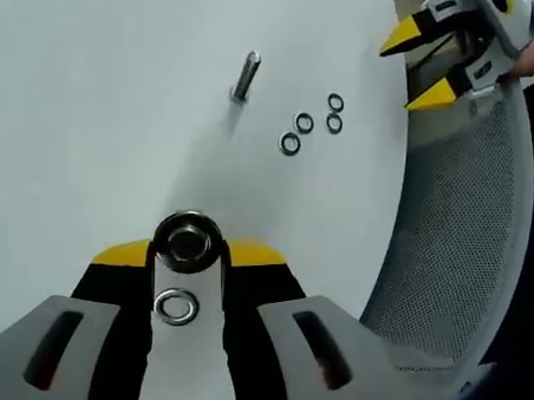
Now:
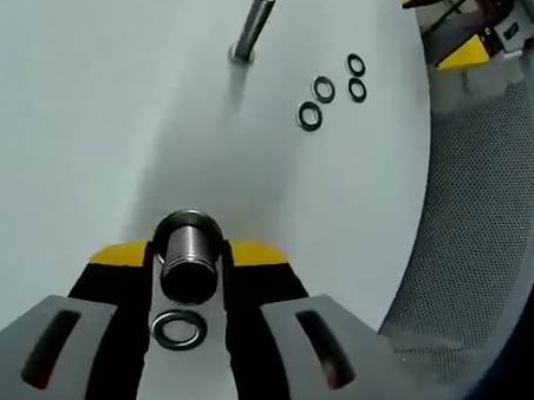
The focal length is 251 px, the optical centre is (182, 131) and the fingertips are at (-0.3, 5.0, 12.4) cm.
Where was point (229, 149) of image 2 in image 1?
[224, 166]
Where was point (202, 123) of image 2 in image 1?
[204, 145]
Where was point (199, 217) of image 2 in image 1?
[198, 217]
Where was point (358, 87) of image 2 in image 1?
[335, 121]
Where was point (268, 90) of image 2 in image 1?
[257, 122]
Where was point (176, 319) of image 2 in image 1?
[175, 296]
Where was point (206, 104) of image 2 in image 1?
[208, 131]
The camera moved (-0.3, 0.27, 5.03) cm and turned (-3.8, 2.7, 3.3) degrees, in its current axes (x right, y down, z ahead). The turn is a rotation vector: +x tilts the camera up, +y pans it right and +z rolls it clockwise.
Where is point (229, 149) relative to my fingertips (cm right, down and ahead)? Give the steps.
Match in image 1: (224, 166)
Lens distortion: small
Without the rotation = (224, 166) rotated by (3.8, -2.7, -3.3) degrees = (213, 147)
Shift in x = 213 - 229 = -16 px
Pixels from centre = 213 - 182 = 31 px
Depth = (focal length * move right - pixels from centre * move ahead) / shift = (251 * (-0.3) - 31 * 5.03) / (-16) = (-75.3 - 155.93) / (-16) = -231.23 / (-16) = 14.5 cm
Right of the camera = (x - centre x) * depth / focal length = (229 - 182) * 14.5 / 251 = 2.7 cm
Down from the camera = (y - centre y) * depth / focal length = (149 - 131) * 14.5 / 251 = 1.0 cm
Offset = (right, down, depth) - fingertips = (2.7, 1.0, 14.5) - (-0.3, 5.0, 12.4) = (3.0, -4.0, 2.1) cm
Would the fingertips close on that exact spot? no
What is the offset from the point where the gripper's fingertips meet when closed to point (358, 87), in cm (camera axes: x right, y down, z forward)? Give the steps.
Match in image 1: (335, 121)
Lens distortion: too large to triangulate
Estimated depth ~ 15.3 cm
Right of the camera ~ 13.3 cm
Down from the camera ~ -3.3 cm
Offset = (right, down, depth) - fingertips = (13.3, -3.3, 15.3) - (-0.3, 5.0, 12.4) = (13.6, -8.3, 2.9) cm
Would the fingertips close on that exact spot? no
